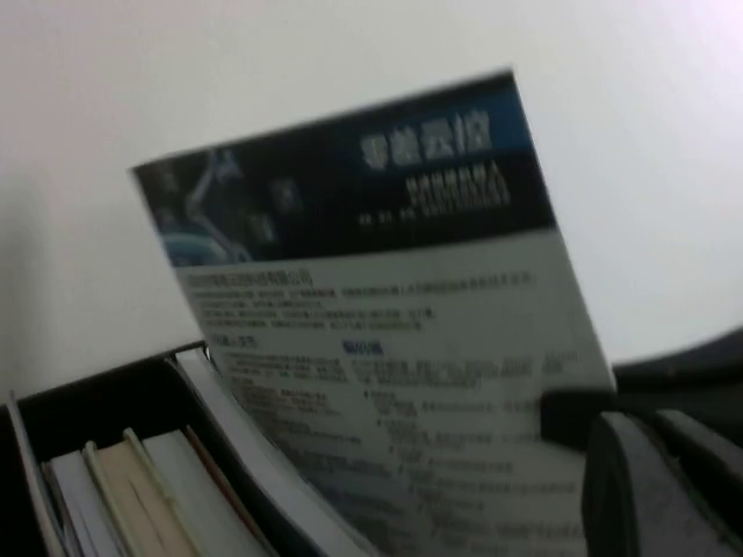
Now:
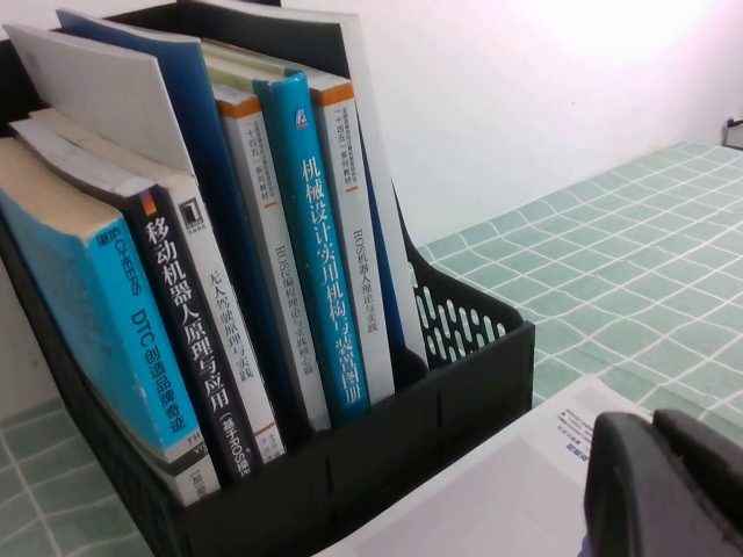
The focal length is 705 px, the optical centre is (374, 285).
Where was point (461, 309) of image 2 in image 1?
out of view
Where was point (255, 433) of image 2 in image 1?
out of view
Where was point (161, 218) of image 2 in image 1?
out of view
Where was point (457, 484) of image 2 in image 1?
out of view
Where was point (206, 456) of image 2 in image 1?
out of view
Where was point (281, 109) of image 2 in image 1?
out of view
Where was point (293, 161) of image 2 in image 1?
out of view
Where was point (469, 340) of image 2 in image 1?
out of view
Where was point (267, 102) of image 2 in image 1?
out of view
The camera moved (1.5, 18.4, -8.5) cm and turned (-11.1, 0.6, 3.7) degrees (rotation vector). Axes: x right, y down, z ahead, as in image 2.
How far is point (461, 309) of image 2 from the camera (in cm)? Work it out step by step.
In image 1: out of view, so can't triangulate
Estimated depth: about 53.5 cm
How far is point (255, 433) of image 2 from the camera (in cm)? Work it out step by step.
In image 1: out of view, so can't triangulate
Estimated depth: about 35.9 cm
